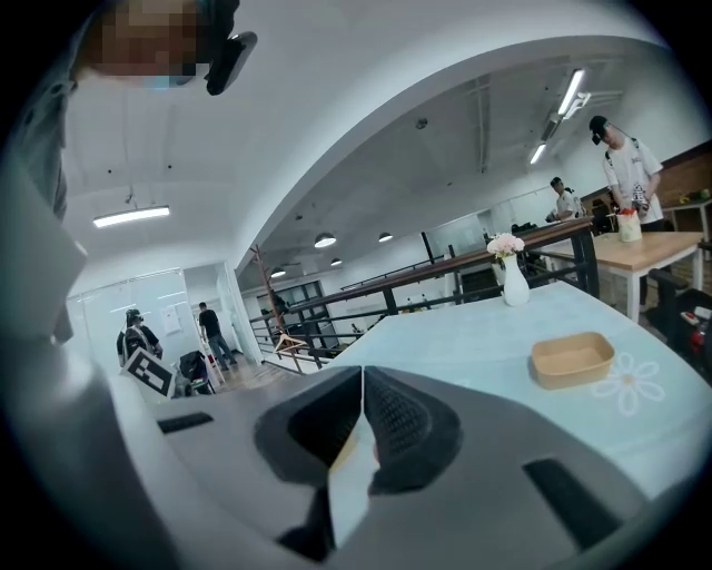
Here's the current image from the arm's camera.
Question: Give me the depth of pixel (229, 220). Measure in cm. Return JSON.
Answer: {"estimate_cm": 304}

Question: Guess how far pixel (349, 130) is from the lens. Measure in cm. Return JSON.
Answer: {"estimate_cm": 100}

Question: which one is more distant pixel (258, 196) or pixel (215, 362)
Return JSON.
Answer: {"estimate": "pixel (215, 362)"}

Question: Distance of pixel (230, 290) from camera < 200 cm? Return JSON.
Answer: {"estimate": false}

